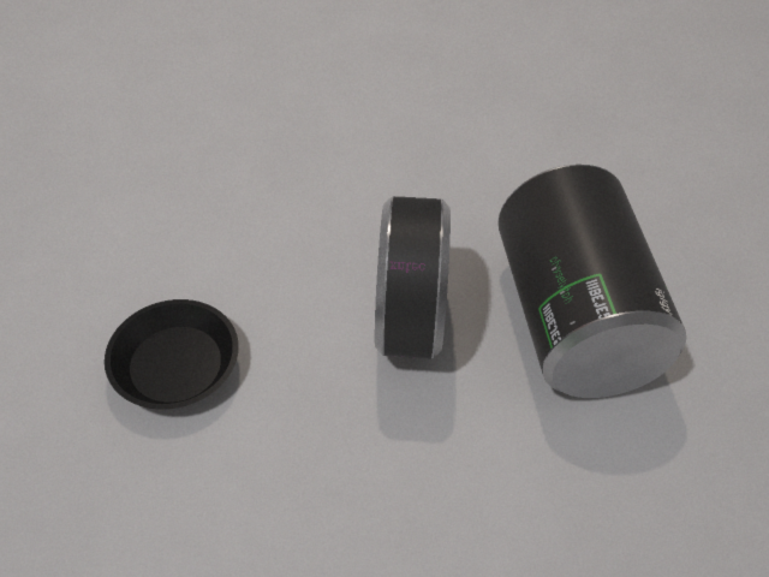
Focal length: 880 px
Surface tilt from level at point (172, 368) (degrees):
0°
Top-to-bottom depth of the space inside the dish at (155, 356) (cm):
1.1 cm
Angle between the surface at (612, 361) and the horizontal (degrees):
90°
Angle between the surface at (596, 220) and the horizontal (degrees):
2°
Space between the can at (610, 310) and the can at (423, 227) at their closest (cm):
3.2 cm
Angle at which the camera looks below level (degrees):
52°
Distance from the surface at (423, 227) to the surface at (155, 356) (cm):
16.7 cm
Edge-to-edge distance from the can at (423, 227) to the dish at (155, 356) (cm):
7.4 cm
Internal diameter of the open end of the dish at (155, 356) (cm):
6.5 cm
